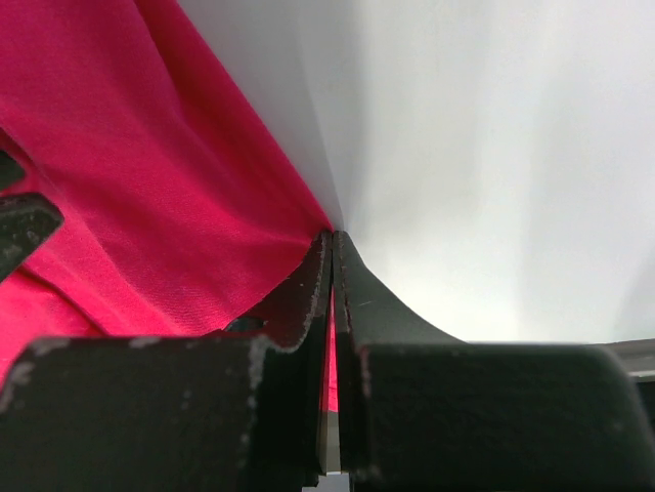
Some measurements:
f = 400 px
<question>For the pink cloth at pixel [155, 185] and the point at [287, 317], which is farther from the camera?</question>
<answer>the pink cloth at pixel [155, 185]</answer>
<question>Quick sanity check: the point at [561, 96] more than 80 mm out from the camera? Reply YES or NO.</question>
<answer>YES</answer>
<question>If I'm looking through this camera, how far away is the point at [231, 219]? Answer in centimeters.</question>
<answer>13.8 cm</answer>
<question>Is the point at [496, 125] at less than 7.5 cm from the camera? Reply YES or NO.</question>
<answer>NO</answer>
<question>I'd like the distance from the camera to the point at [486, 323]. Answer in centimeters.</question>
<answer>18.3 cm</answer>
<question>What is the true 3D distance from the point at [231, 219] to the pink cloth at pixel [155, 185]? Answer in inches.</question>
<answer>1.0 in</answer>
